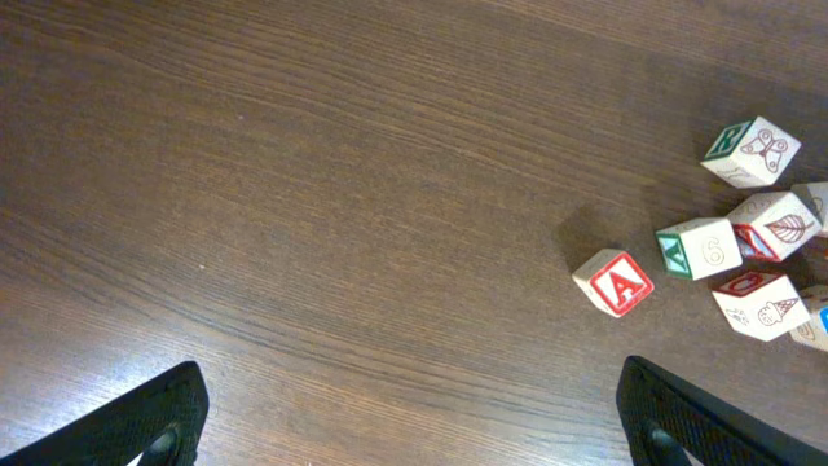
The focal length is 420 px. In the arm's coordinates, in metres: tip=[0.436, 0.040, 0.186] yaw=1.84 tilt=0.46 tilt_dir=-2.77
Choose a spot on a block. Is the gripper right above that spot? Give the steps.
Block: at (752, 153)
Going straight down, the gripper lands at: (427, 285)
Offset right in the picture ≈ 0.193 m
Offset up in the picture ≈ 0.086 m
Picture right, in the arm's axes = (cos(yaw), sin(yaw)) = (cos(1.84), sin(1.84)) = (-0.266, 0.964)
Picture up, in the arm's axes = (-sin(yaw), cos(yaw)) = (-0.964, -0.266)
Move = offset right × picture right + offset up × picture up = 0.193 × (-0.266, 0.964) + 0.086 × (-0.964, -0.266) = (-0.134, 0.163) m
Target = tip + move = (0.436, 0.040) + (-0.134, 0.163) = (0.302, 0.203) m
Distance to move = √((-0.134)² + 0.163²) = 0.211 m
Lined up (within 0.02 m)? 0.211 ≥ 0.02, so no
